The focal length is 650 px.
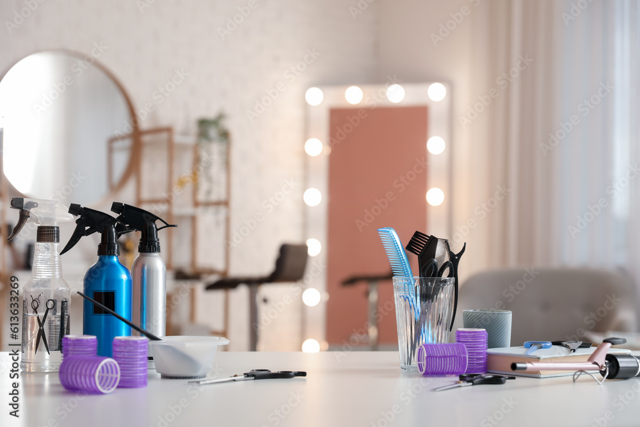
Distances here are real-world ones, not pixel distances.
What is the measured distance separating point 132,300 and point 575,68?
3.01 meters

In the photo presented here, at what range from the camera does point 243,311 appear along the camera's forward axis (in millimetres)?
4332

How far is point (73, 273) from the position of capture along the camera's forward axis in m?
3.33

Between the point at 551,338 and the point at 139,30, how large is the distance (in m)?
3.11

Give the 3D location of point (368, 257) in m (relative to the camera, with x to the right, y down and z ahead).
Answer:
(0.33, 0.29, 4.31)

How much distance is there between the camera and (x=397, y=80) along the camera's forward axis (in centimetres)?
448

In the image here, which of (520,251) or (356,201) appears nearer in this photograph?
(520,251)

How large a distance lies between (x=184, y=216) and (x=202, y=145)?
0.48 meters

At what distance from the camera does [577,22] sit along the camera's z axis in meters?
3.34

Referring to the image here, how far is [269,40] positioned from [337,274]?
1689mm

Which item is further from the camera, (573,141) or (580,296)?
(573,141)

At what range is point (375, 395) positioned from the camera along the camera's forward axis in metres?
0.80

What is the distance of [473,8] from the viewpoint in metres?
4.10

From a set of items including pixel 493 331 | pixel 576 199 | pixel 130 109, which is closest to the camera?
pixel 493 331

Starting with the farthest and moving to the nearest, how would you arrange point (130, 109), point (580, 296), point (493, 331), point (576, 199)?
point (130, 109) > point (576, 199) > point (580, 296) > point (493, 331)

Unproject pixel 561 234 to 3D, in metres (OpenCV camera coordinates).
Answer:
(1.26, 0.11, 3.38)

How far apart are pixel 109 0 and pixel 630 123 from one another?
9.81 feet

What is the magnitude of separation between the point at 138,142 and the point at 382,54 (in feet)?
5.99

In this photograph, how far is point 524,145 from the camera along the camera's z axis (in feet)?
11.8

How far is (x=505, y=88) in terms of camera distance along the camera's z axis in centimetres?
376

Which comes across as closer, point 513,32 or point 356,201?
point 513,32

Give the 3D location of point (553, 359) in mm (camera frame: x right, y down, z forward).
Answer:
(334, 209, 927)

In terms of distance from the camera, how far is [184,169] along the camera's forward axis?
13.5 feet
